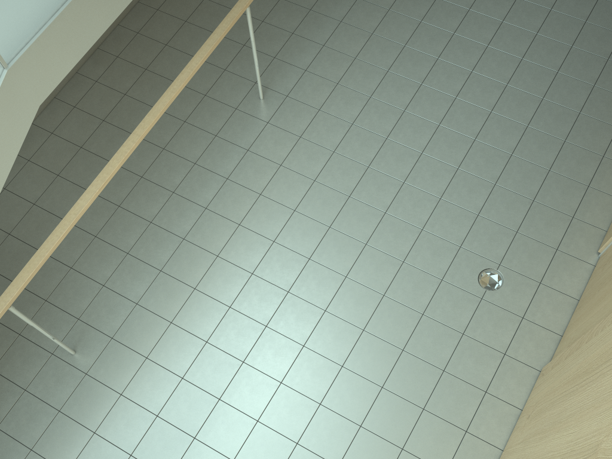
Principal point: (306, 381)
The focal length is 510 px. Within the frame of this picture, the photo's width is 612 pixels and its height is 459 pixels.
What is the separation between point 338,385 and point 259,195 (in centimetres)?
174

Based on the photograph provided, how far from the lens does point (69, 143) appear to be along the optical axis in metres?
4.37

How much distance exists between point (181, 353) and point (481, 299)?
7.39 ft

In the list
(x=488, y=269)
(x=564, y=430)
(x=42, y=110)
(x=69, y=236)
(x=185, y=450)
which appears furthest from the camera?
(x=42, y=110)

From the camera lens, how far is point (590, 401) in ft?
7.60

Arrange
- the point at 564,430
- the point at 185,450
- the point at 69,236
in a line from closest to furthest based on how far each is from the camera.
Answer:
the point at 564,430 → the point at 185,450 → the point at 69,236

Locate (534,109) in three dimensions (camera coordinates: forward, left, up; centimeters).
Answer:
(425, -191, 227)

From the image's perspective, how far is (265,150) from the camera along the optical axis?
4255mm

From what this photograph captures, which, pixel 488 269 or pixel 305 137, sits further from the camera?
pixel 305 137

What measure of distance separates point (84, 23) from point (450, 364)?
2984 mm

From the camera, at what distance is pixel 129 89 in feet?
14.8

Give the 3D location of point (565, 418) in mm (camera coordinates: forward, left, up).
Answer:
(2531, -1292, -185)

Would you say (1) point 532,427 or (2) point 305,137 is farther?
(2) point 305,137

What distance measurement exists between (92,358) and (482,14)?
14.9ft

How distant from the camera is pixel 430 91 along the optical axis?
14.3 ft

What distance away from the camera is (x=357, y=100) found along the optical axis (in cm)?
436

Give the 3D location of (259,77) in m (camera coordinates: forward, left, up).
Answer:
(4.21, 0.39, 2.52)

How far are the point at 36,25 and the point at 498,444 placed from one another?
3.54 m

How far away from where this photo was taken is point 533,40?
446 cm

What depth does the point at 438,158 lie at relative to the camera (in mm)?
4151

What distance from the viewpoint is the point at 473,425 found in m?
3.49

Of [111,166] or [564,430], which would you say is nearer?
[564,430]

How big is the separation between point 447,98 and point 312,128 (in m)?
1.19
